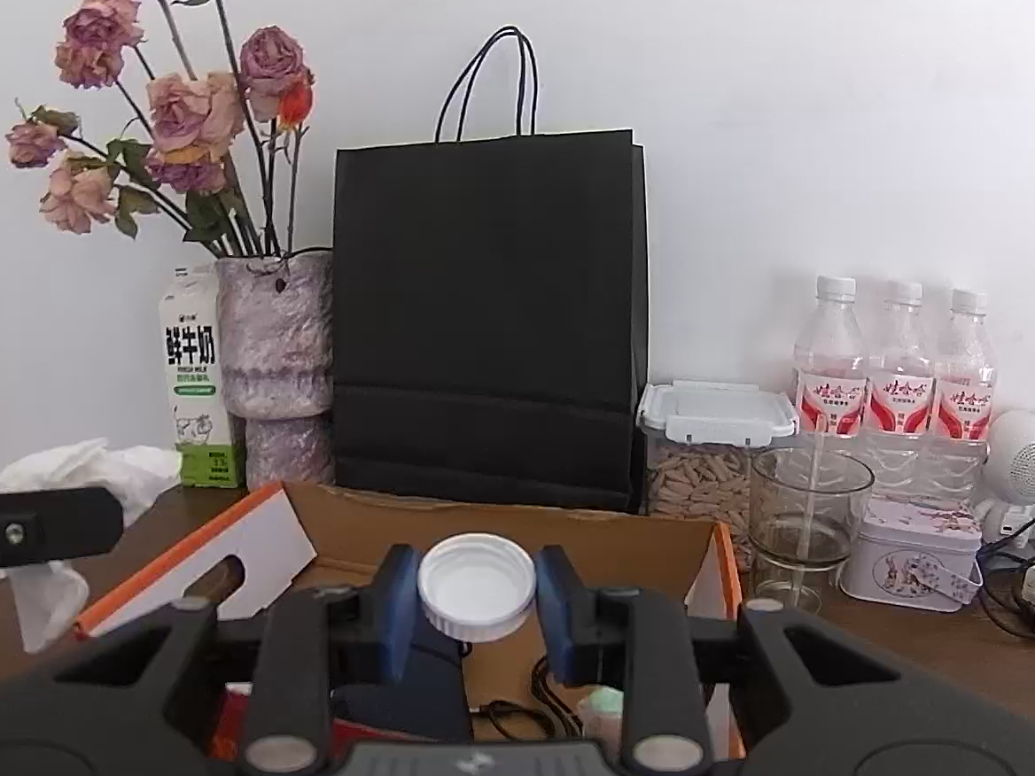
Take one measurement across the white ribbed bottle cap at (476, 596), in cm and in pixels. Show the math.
Actual size ~ 2.1 cm
Edges: (476, 533), (476, 644)
Size in pixels = 644 - 533 = 111 px
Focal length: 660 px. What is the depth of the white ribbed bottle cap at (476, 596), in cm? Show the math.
Distance from the camera = focal length * actual size / size in pixels = 660 * 2.1 / 111 = 12.5 cm
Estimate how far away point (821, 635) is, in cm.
7.7
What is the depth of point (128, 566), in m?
0.496
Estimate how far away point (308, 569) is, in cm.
49.3
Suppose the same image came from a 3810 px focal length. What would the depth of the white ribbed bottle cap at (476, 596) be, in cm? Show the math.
Distance from the camera = focal length * actual size / size in pixels = 3810 * 2.1 / 111 = 72.1 cm
